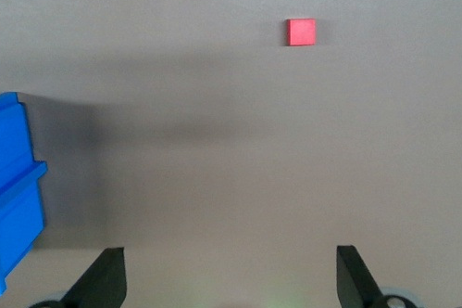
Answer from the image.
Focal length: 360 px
[request] Figure out the distance from the fingertips to the red cube at <301, 33>. In millimeters, please.
[reply] 391
